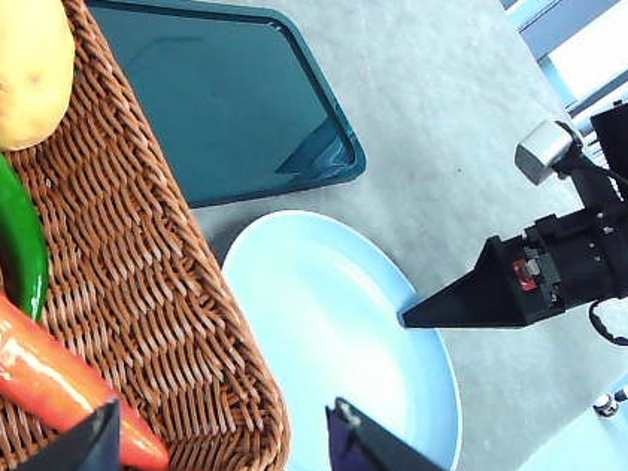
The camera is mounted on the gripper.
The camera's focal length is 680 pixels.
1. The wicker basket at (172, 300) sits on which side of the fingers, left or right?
Left
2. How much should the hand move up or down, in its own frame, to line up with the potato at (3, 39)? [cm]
Up by 6.9cm
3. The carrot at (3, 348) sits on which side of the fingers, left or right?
Left
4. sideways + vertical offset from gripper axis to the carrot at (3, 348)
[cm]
Left by 8.6cm, down by 4.4cm
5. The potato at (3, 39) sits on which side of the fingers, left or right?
Left
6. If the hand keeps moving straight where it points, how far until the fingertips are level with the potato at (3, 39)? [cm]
20.2cm
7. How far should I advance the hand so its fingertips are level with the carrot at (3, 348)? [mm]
124mm
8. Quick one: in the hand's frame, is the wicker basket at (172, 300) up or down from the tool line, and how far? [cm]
Down by 5.0cm
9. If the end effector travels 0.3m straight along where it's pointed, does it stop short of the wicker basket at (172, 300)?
No
